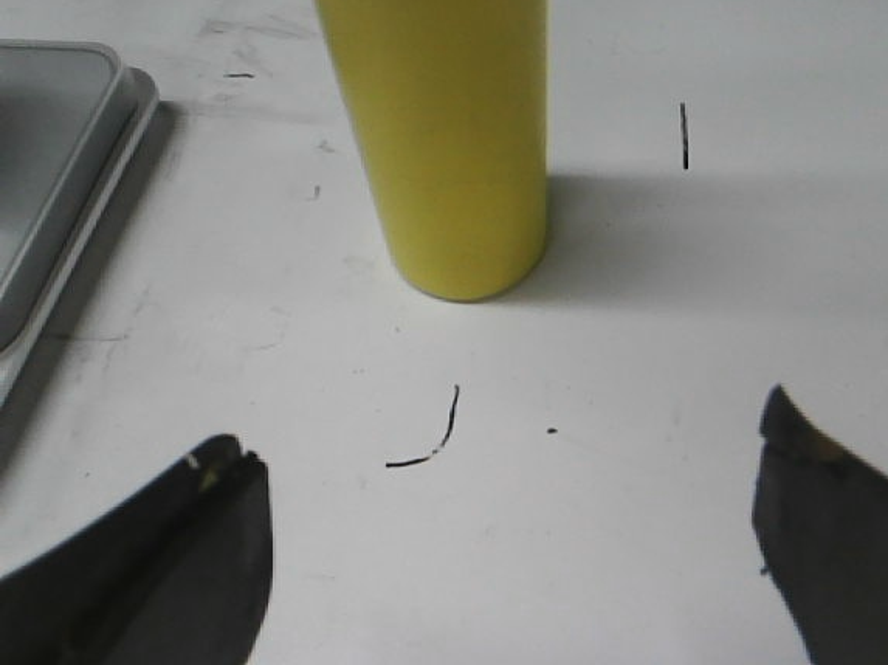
The side offset from the fingertips to the cup works out to 2 cm to the left.
In the gripper's forward direction, the gap from the tips to the cup measures 9 cm.
Aligning the fingers with the cup, as seen in the wrist camera, takes a vertical move of 7 cm up.
